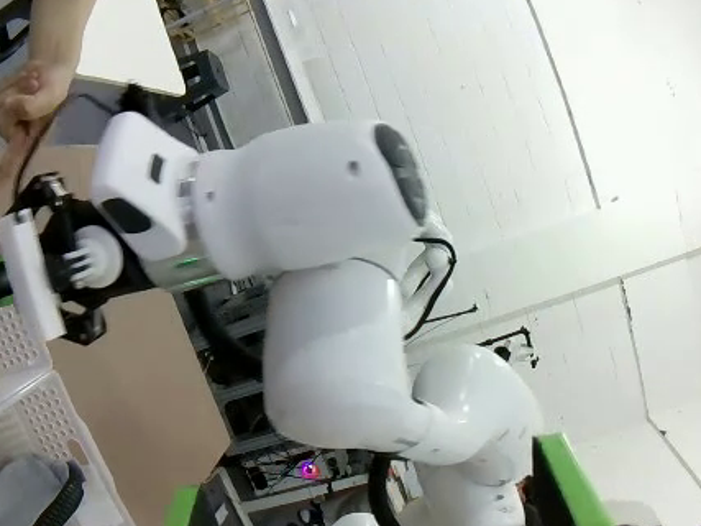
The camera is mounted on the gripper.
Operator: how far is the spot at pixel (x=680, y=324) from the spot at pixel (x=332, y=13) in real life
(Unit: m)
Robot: 3.46
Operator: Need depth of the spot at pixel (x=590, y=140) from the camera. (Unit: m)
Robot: 3.91
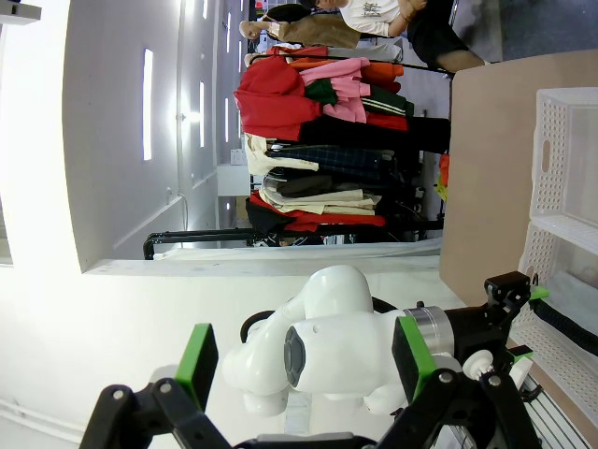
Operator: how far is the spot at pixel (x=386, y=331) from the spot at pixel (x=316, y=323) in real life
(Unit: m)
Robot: 0.07
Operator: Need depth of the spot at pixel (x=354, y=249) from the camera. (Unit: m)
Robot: 2.34
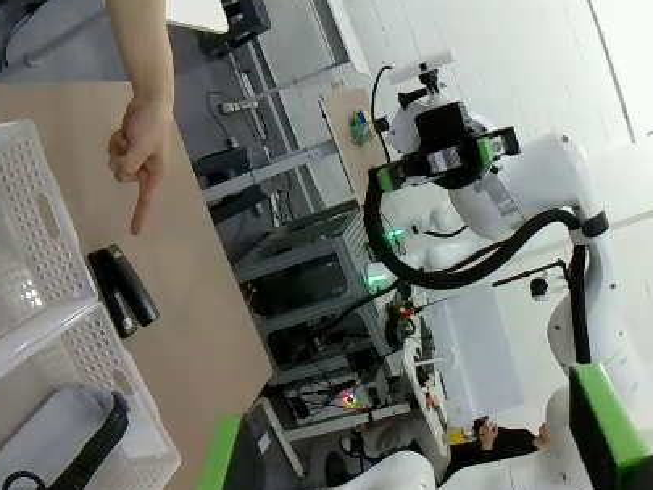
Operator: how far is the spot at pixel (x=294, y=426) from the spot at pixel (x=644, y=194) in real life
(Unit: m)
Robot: 2.94
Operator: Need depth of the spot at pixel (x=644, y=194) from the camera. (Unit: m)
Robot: 3.84
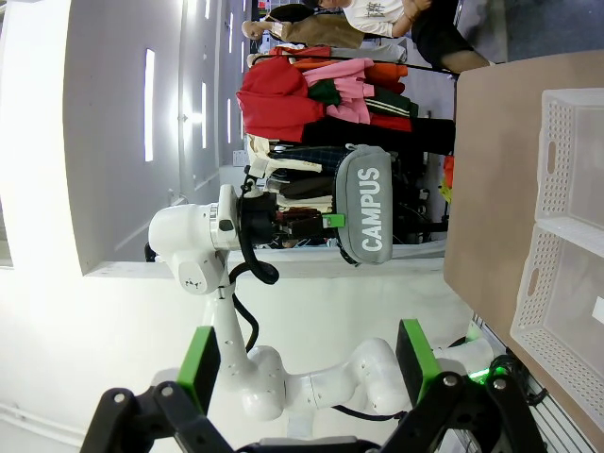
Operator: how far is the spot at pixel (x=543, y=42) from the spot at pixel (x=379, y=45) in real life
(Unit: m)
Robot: 2.08
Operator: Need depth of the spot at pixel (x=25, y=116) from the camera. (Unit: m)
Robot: 1.49
